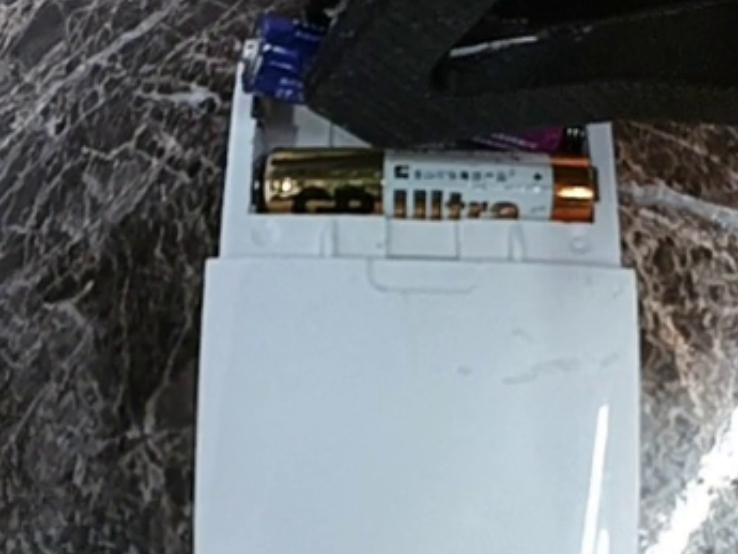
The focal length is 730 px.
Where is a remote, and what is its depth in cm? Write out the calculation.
Location: (411, 480)
Endpoints: (195, 471), (638, 471)
Span in pixels = 638 − 195 = 443 px
Actual span ≈ 5.3 cm
Depth = focal length × actual span / span in pixels = 730 × 5.3 / 443 = 8.7 cm
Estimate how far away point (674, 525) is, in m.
0.101
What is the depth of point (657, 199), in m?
0.107
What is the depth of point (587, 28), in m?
0.071
